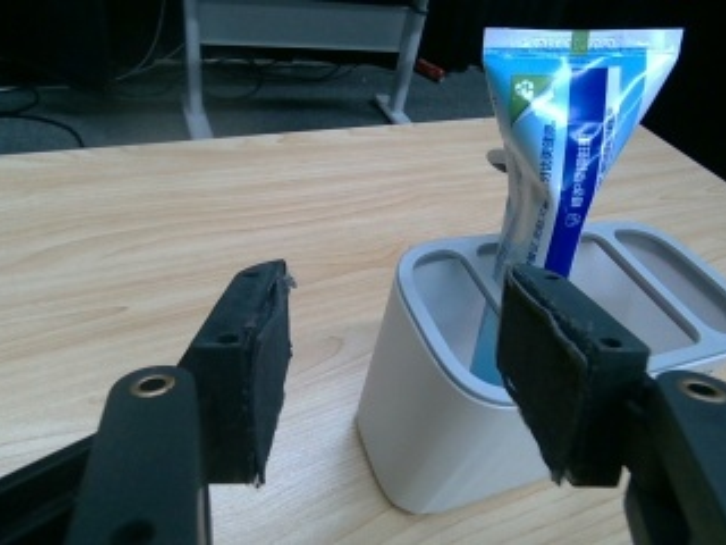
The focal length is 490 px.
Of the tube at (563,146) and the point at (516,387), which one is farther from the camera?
It's the tube at (563,146).
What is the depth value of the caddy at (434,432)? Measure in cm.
About 18.1 centimeters from the camera.
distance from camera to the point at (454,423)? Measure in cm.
I'd say 16.9 centimeters.
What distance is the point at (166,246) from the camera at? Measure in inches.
Maybe 12.9 inches.
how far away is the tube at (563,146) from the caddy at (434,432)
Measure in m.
I'd say 0.108 meters.
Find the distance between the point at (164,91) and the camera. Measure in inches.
Its depth is about 64.9 inches.
